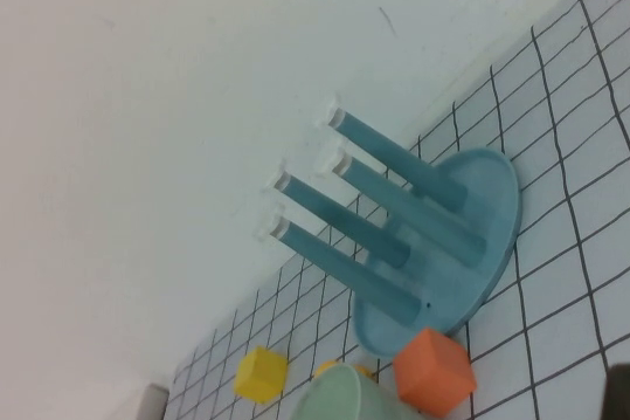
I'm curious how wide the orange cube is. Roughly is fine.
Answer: Looks like 47 mm.
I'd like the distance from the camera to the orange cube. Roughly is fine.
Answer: 407 mm.
